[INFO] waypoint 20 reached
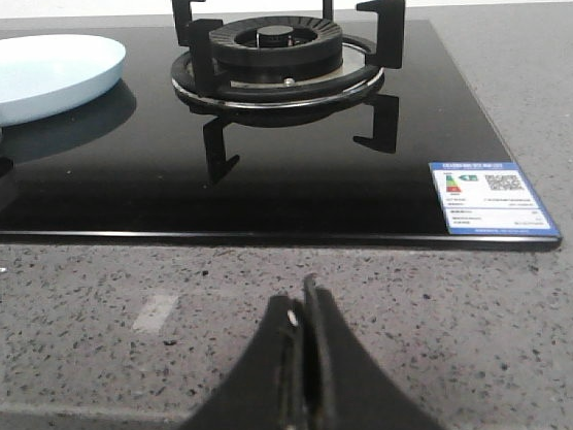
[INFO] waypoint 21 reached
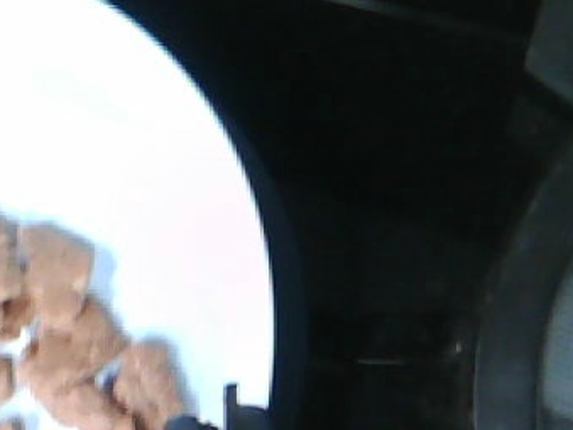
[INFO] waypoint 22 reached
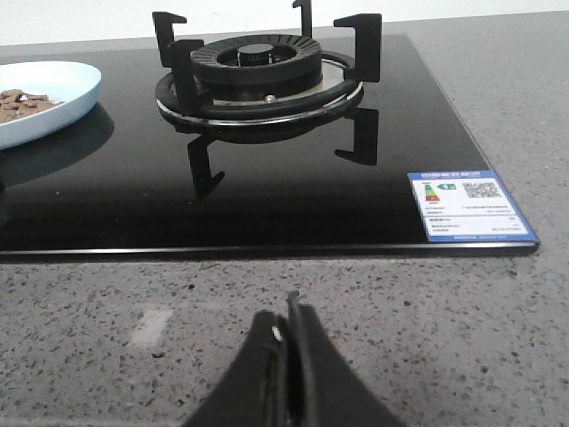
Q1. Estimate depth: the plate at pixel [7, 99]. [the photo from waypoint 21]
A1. 21.1 cm

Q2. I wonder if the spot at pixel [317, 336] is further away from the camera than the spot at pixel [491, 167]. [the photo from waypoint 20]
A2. no

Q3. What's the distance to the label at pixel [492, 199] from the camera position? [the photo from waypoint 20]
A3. 24.4 cm

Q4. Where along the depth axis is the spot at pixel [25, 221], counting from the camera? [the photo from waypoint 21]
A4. 20.6 cm

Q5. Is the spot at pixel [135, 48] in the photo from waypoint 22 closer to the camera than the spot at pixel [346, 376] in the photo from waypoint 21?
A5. no

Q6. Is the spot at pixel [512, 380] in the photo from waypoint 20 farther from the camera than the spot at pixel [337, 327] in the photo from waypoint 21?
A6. no

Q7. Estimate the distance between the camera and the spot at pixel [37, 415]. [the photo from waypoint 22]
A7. 16.5 cm

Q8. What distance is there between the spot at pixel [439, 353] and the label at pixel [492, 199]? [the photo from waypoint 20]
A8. 9.7 cm

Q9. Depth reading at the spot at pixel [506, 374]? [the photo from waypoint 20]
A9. 17.0 cm

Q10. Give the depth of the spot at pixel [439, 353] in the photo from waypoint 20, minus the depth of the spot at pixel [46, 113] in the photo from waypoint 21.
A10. -2.9 cm

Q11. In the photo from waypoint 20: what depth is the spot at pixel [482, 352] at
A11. 17.8 cm

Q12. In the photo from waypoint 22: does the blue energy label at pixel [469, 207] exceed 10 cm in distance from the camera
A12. yes

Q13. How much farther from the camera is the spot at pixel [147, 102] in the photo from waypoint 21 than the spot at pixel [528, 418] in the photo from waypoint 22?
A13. 3.6 cm

